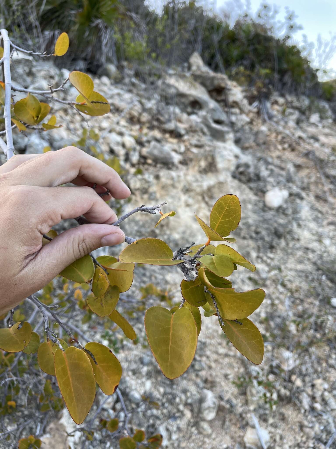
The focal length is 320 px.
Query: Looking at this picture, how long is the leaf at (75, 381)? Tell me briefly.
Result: Looks like 5.2 centimetres.
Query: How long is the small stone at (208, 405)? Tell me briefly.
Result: About 5.0 centimetres.
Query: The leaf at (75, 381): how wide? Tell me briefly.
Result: 2.5 centimetres, roughly.
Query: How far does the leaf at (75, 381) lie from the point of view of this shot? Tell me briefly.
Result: About 21.9 centimetres.
